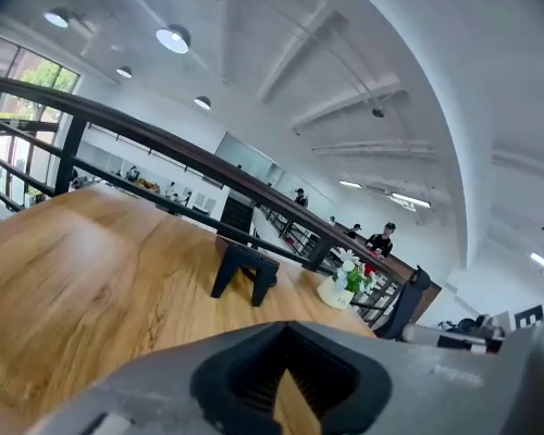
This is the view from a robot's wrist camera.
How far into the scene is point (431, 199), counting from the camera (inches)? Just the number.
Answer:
125.3
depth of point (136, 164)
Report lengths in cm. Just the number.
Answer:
445.8
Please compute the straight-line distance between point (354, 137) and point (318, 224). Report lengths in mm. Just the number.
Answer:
4140
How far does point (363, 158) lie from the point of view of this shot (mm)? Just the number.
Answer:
4212
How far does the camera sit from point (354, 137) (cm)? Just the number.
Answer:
378.8
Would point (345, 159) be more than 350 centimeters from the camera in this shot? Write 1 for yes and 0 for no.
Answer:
1
